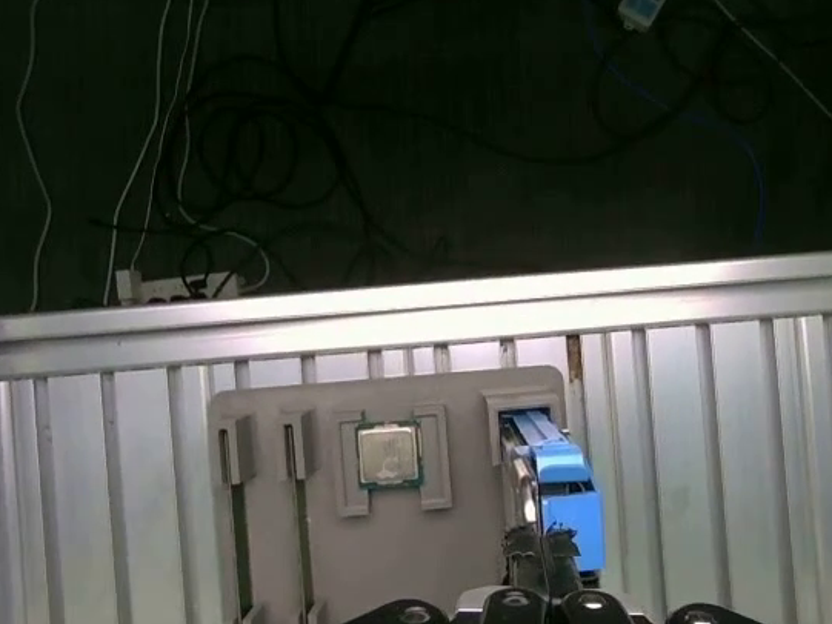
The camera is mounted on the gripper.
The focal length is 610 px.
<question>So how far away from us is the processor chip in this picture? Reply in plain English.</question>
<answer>It's roughly 0.342 m from the lens.</answer>
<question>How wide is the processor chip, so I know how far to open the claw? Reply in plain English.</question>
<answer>Maybe 0.035 m.</answer>
